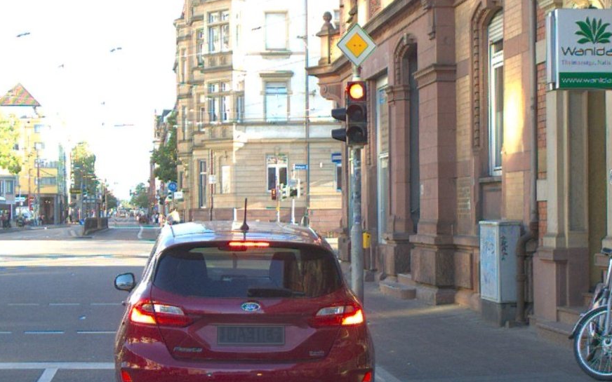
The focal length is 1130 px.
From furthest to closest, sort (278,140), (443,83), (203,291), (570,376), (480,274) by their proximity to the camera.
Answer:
(278,140), (443,83), (480,274), (570,376), (203,291)

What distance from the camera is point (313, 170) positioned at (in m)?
65.6

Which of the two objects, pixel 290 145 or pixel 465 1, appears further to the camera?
pixel 290 145

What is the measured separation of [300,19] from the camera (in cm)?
6575

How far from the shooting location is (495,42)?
54.5ft

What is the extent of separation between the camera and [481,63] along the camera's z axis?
16.7m

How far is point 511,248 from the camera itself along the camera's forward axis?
561 inches

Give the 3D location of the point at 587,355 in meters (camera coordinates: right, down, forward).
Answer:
(2.43, 1.36, 9.87)

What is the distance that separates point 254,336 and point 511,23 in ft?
30.3

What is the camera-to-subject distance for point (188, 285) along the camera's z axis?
686 cm

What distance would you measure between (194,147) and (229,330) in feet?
215

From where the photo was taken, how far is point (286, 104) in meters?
65.9

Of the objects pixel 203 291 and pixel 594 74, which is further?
pixel 594 74

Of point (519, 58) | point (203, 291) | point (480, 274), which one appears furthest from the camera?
point (480, 274)

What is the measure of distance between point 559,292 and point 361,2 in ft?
37.5

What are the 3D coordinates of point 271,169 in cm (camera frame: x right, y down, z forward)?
(-204, -116, 6589)

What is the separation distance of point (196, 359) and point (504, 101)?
423 inches

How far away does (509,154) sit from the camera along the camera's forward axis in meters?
15.2

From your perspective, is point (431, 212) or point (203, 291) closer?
point (203, 291)

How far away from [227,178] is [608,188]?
5335 cm

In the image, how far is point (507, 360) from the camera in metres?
11.1

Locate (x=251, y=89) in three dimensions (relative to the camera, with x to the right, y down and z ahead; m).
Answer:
(-3.17, -5.62, 65.64)

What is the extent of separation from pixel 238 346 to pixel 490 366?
4.52 m
